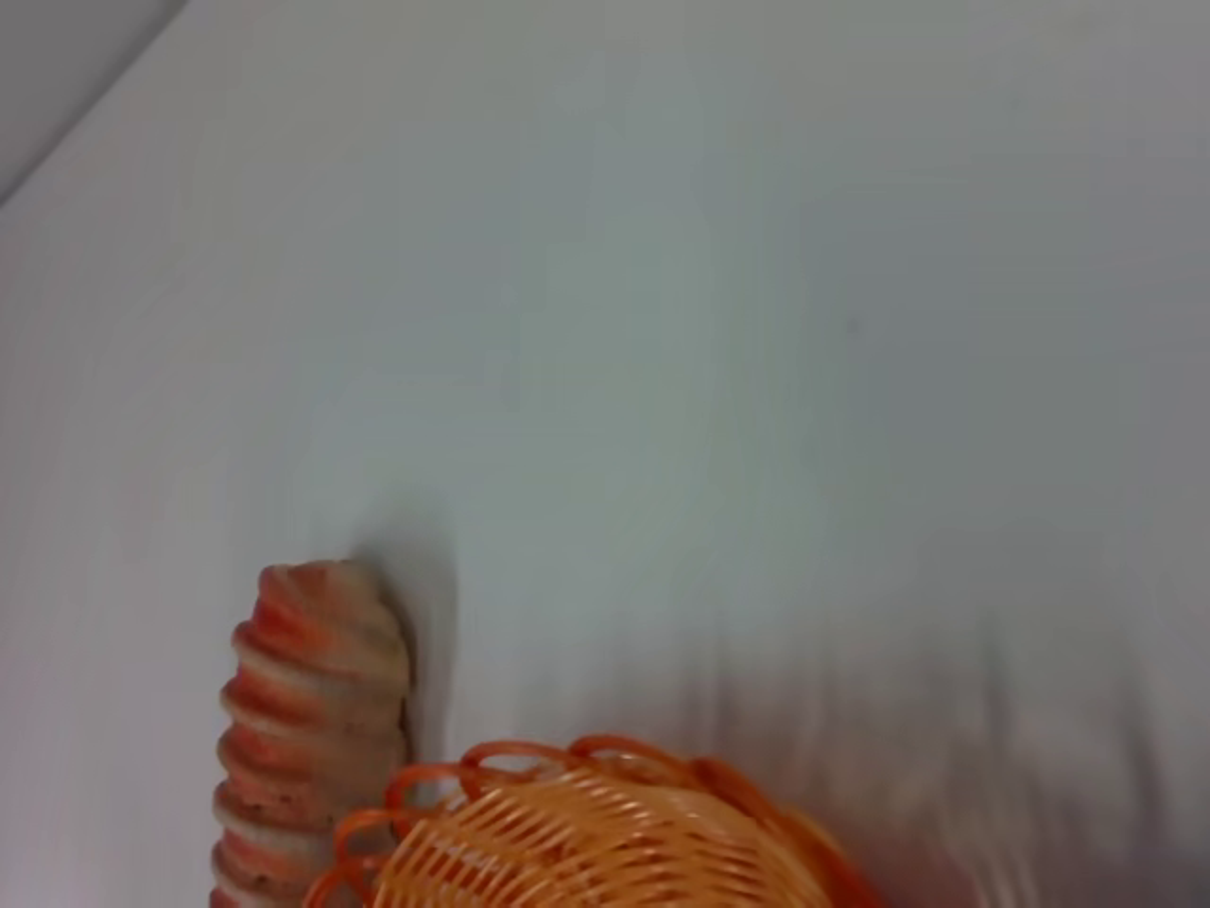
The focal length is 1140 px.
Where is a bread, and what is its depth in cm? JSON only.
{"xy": [314, 731], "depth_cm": 31.2}
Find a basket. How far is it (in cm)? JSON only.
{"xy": [585, 863], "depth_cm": 22.0}
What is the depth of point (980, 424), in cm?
20.5
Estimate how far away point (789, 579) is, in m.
0.234
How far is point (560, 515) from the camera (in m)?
0.288
